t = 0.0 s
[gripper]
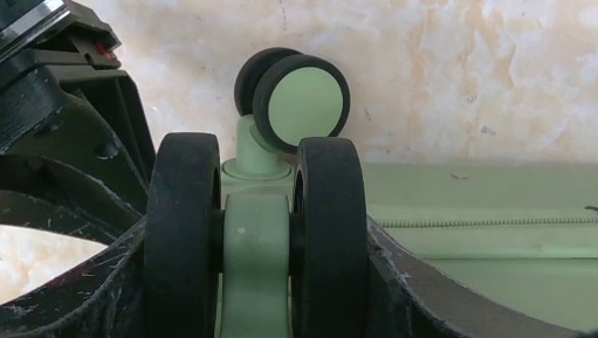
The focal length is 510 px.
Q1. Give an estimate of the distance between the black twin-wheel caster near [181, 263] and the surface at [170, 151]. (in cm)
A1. 2.9

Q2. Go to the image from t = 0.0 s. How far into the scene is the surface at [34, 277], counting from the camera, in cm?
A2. 36.4

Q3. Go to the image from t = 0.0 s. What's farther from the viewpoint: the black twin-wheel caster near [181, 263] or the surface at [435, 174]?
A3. surface at [435, 174]

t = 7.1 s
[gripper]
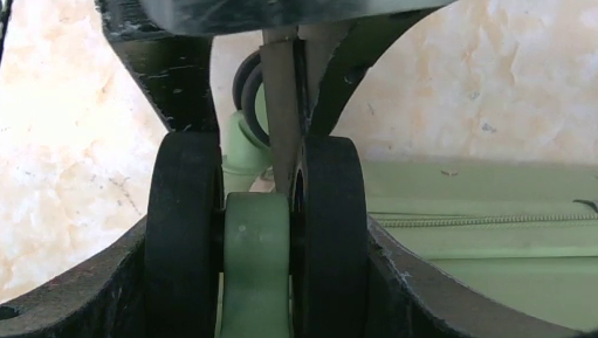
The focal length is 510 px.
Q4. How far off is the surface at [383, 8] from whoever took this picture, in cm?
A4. 6.0

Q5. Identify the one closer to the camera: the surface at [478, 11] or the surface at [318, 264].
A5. surface at [318, 264]

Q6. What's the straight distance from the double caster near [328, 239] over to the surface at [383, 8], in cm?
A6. 5.3

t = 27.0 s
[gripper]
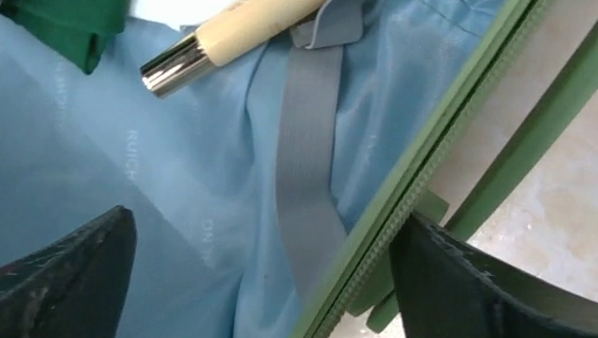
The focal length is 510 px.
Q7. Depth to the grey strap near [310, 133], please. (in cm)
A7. 20.8

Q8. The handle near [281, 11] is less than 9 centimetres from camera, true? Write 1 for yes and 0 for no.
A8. 0

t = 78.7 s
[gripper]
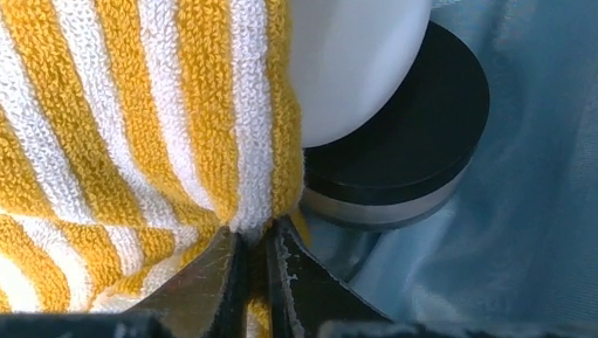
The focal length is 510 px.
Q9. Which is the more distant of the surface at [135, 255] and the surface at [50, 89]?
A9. surface at [135, 255]

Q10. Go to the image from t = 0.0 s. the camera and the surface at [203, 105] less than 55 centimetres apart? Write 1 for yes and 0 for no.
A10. 1

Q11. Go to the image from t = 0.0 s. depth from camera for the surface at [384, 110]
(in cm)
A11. 33.2

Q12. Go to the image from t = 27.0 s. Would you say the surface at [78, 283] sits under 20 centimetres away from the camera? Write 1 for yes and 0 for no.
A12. 1

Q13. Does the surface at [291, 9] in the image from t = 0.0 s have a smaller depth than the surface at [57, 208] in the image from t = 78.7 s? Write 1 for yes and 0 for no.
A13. 0

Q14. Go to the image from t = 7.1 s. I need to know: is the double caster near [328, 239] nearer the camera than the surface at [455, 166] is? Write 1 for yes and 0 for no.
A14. 1

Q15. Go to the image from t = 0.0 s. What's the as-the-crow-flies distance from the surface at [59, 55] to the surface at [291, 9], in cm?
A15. 19.4

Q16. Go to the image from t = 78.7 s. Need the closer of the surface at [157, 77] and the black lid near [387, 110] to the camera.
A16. surface at [157, 77]

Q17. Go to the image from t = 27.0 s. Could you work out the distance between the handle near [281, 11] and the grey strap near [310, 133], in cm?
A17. 5.2

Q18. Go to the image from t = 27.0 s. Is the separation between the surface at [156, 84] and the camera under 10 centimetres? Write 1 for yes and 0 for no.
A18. 0

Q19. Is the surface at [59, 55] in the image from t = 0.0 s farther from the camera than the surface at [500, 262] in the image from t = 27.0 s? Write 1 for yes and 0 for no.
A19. 1

